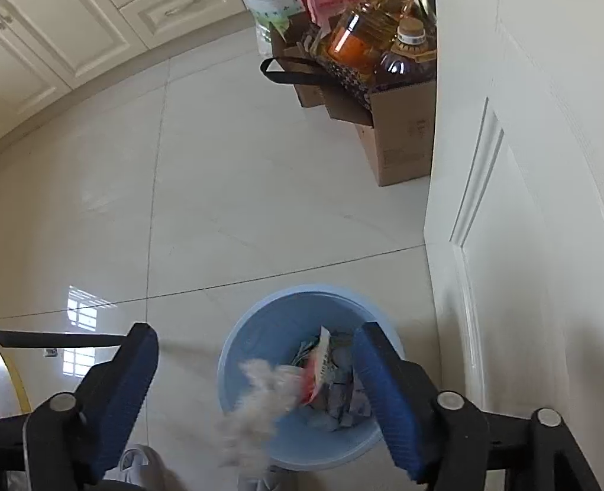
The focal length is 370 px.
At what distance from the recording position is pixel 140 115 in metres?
1.138

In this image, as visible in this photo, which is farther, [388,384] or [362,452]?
[362,452]

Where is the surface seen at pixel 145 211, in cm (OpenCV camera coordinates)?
(-43.9, -9.5, 96.1)

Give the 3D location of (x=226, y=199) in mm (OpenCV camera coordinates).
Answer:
(-190, -118, 909)

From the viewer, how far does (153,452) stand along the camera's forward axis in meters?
0.692

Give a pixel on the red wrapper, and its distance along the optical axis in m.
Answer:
(313, 374), 0.643 m

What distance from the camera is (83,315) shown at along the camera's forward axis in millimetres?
886

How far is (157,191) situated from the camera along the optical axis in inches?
38.55

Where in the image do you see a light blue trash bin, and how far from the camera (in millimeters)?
(261,327), 532 millimeters

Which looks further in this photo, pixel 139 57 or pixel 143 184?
pixel 139 57

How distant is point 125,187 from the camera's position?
1.020 meters

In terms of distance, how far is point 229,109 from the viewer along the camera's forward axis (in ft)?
3.376

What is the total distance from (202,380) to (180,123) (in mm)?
770

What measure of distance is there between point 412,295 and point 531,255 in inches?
20.38

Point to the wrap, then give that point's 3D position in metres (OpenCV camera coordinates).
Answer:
(258,401), at (-0.063, 0.248, 0.540)

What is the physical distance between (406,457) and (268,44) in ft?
3.908

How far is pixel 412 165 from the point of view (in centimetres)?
75.4

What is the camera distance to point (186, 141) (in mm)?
1025

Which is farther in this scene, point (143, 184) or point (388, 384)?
point (143, 184)

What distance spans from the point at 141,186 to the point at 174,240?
0.245m
